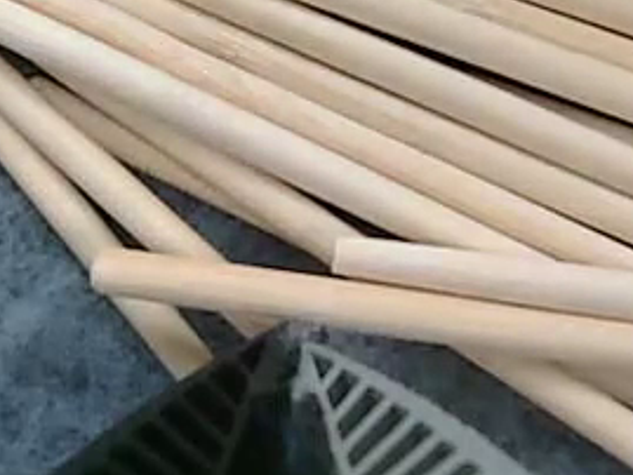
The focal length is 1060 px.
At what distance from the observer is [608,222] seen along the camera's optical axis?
126 mm

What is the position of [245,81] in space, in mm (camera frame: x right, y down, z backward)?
(-9, -19, -128)

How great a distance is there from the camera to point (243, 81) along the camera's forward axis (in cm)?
12.8

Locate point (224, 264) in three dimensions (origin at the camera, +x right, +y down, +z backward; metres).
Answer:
(-0.011, 0.003, -0.125)

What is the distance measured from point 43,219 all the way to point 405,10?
0.054 meters

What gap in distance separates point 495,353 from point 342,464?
0.101 ft

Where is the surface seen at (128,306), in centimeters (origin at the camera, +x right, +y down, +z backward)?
(-2.4, 0.9, -13.5)

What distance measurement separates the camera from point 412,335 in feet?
0.402

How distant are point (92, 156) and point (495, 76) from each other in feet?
0.167

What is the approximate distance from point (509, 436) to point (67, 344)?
5.8 cm

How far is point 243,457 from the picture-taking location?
0.109 meters

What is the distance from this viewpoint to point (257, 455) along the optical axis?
0.372 feet

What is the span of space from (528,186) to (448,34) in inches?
0.81

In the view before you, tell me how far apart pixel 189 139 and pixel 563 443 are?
6.0 cm

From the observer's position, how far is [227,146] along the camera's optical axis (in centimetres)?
12.7

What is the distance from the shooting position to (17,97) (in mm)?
134

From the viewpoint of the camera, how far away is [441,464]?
4.03 inches

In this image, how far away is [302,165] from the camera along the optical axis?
12.5cm
